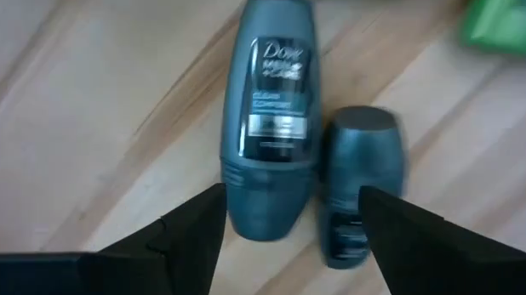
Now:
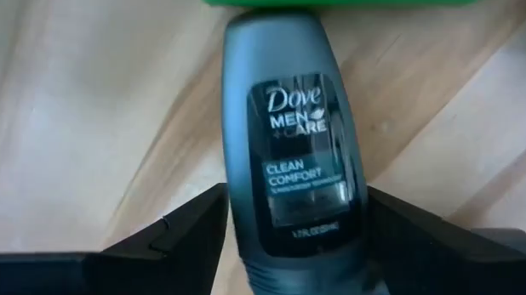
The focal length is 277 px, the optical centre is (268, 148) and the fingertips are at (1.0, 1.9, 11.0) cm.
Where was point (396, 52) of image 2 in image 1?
[372, 30]
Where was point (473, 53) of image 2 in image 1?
[419, 39]
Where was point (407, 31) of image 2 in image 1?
[379, 18]
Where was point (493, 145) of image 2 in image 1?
[429, 107]
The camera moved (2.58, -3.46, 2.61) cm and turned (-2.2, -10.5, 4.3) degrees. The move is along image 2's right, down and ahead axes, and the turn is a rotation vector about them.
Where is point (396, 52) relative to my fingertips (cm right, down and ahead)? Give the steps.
In image 1: (372, 30)
Lens distortion: small
Corrected for the turn = (372, 30) rotated by (2.2, 10.5, -4.3) degrees = (427, -5)
Parallax in y = -5 - 52 = -57 px
Pixels from centre = -5 - 148 = -153 px
Depth = (focal length · move down - pixels from centre · move ahead) / parallax = (277 · (-3.46) - (-153) · 2.61) / (-57) = (-958.42 - (-399.33)) / (-57) = -559.09 / (-57) = 9.8 cm
Right of the camera = (x - centre x) · depth / focal length = (396 - 268) · 9.8 / 277 = 4.5 cm
Down from the camera = (y - centre y) · depth / focal length = (52 - 148) · 9.8 / 277 = -3.4 cm
Offset = (right, down, depth) - fingertips = (4.5, -3.4, 9.8) - (1.0, 1.9, 11.0) = (3.5, -5.3, -1.2) cm
If I closed now, would that point be between the fingertips? no
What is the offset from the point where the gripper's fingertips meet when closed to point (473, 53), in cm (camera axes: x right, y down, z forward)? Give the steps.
In image 1: (419, 39)
Lens distortion: small
Corrected for the turn = (419, 39) rotated by (2.2, 10.5, -4.3) degrees = (486, -3)
Parallax in y = -3 - 53 = -56 px
Pixels from centre = -3 - 148 = -151 px
Depth = (focal length · move down - pixels from centre · move ahead) / parallax = (277 · (-3.46) - (-151) · 2.61) / (-56) = (-958.42 - (-394.11)) / (-56) = -564.31 / (-56) = 10.1 cm
Right of the camera = (x - centre x) · depth / focal length = (473 - 268) · 10.1 / 277 = 7.5 cm
Down from the camera = (y - centre y) · depth / focal length = (53 - 148) · 10.1 / 277 = -3.5 cm
Offset = (right, down, depth) - fingertips = (7.5, -3.5, 10.1) - (1.0, 1.9, 11.0) = (6.5, -5.4, -0.9) cm
If I closed now, would that point be between the fingertips? no
